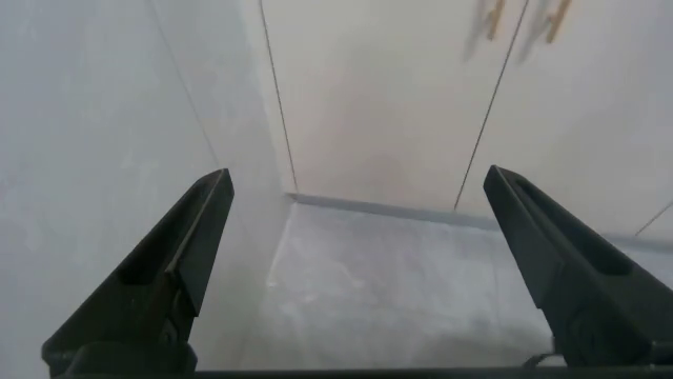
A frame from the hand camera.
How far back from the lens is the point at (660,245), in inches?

approximately 31 in

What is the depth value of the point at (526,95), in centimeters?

approximately 55 cm

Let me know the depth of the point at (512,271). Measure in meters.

approximately 0.84 m

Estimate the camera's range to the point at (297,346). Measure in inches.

approximately 29 in

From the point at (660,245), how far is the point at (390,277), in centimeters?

approximately 63 cm

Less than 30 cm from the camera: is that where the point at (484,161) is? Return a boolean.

false

